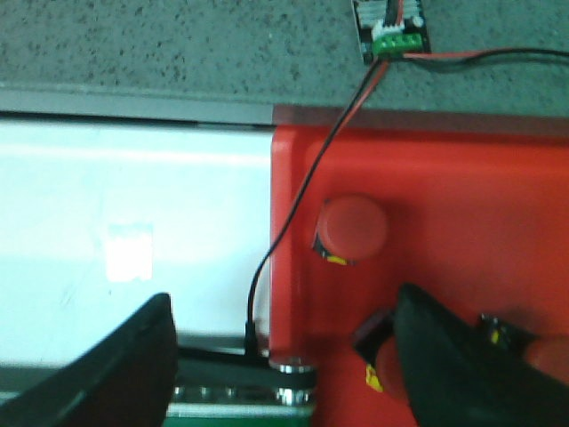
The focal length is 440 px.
Quick one: depth of the point at (80,294) in m? Digits only.
=> 0.290
Depth reading at the point at (346,247) in m? Digits only.
=> 0.224
Let me know the depth of the point at (108,80). I need it in m. Digits only.
=> 0.212
Let me know the depth of the point at (253,328). I need it in m. Digits only.
=> 0.286
Guess how far the point at (161,165) is from the lens. I need it in m. Digits only.
=> 0.302
Work out how far the point at (80,294) is from the point at (346,247). I need it in m. Digits only.
=> 0.182
The point at (205,223) — depth in m? Digits only.
=> 0.299
